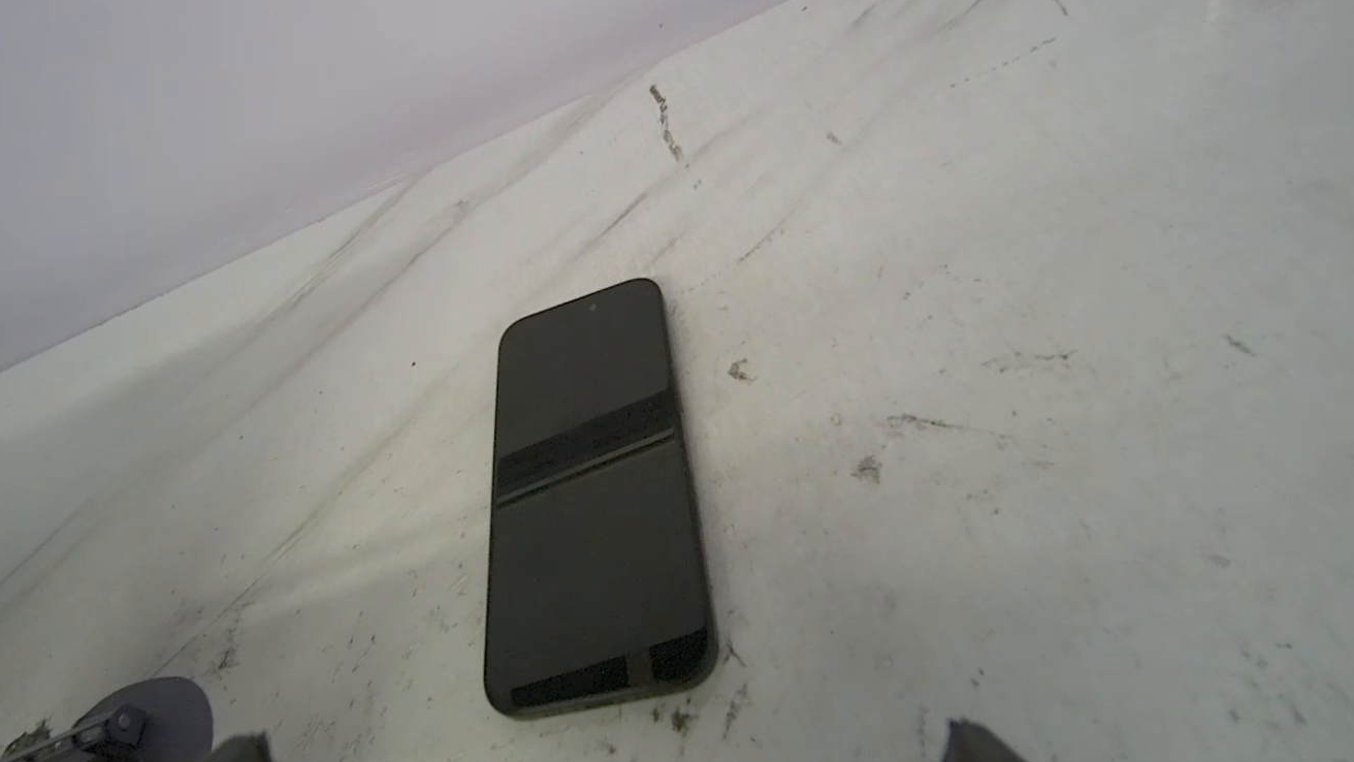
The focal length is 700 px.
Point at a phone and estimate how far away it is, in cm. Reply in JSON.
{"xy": [598, 603], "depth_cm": 21.0}
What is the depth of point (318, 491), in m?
0.29
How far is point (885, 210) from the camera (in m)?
0.27
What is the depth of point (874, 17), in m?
0.34
